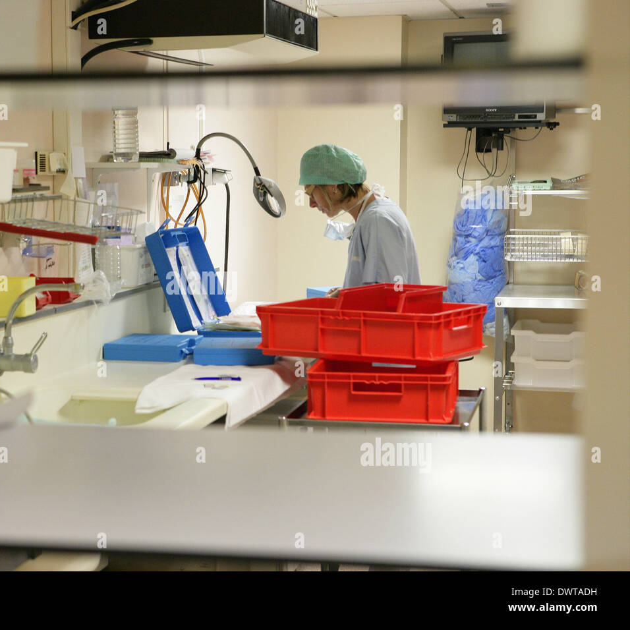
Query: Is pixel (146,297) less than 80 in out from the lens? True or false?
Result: false
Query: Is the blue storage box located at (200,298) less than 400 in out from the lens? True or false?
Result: true
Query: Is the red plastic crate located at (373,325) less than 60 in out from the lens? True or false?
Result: false
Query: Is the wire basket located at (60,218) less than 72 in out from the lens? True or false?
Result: false
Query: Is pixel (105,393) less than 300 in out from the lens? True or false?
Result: true
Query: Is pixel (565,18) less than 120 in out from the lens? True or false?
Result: true
